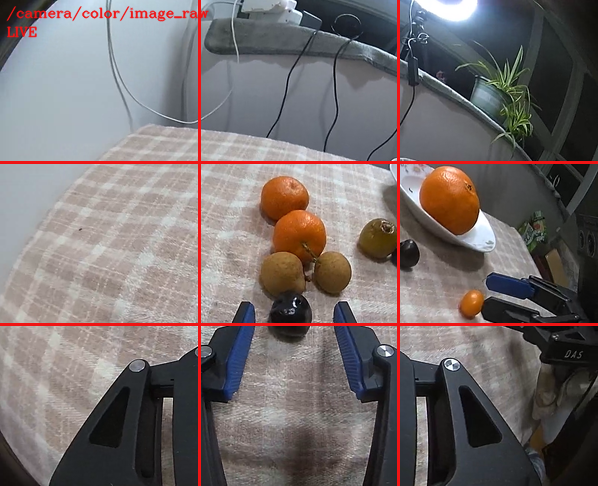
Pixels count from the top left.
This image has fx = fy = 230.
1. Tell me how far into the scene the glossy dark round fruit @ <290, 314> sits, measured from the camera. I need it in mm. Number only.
115
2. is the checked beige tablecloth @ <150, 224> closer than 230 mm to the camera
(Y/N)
Y
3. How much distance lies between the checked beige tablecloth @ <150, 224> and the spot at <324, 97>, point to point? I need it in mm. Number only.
414
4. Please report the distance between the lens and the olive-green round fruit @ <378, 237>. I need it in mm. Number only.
174
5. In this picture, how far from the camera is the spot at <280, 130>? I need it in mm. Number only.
454
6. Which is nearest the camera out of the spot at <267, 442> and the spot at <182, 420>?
spot at <182, 420>
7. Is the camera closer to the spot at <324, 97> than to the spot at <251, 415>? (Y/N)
N
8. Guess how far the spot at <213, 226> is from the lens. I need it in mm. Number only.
168
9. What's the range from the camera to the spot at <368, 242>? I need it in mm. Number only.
179
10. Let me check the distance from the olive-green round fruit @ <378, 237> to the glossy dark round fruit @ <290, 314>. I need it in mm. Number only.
100
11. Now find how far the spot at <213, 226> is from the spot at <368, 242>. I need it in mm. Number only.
124
